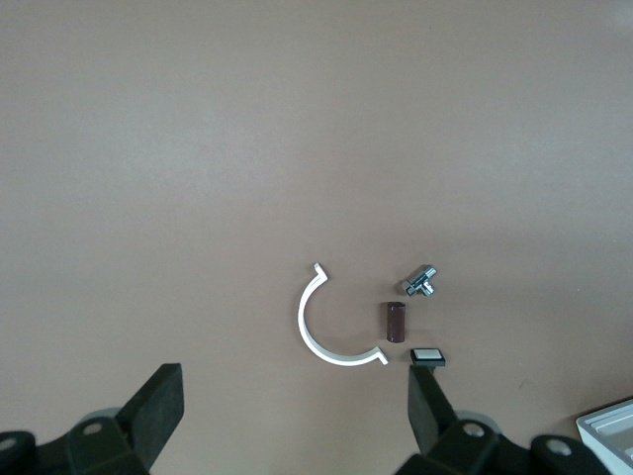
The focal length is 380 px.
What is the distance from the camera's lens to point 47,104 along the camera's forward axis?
0.59m

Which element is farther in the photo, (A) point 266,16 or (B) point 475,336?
(B) point 475,336

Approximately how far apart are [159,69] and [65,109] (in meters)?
0.16

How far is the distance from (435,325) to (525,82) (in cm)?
40.9

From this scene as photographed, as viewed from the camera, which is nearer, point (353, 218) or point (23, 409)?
point (353, 218)

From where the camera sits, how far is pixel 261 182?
24.01 inches

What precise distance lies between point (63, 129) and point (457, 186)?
2.064 feet

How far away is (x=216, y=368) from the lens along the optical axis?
2.138ft

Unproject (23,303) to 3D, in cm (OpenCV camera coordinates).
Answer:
(-49.7, 10.3, 63.6)

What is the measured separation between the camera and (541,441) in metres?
0.10

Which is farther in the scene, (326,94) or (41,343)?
(41,343)

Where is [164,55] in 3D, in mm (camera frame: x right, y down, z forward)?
(-238, -285, 584)

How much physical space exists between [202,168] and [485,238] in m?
0.47

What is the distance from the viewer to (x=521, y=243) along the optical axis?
62.2 cm

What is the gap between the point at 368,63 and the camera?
23.04 inches

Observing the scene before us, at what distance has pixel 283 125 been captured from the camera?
23.53 inches

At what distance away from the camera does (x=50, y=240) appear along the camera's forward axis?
0.62 m

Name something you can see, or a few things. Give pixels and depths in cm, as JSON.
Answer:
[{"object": "white clip", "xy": [313, 343], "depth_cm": 62.8}]
